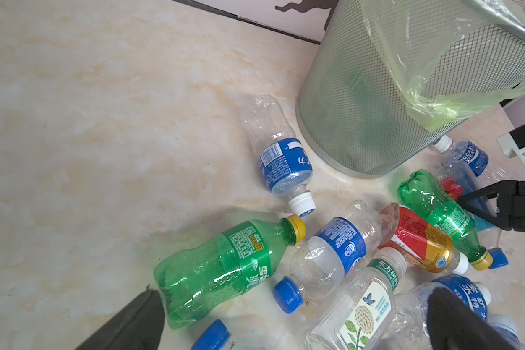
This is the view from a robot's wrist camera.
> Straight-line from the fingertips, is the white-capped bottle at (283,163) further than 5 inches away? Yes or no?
Yes
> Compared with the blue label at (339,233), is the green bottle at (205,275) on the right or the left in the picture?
Left
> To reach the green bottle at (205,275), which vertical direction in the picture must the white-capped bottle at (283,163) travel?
Down
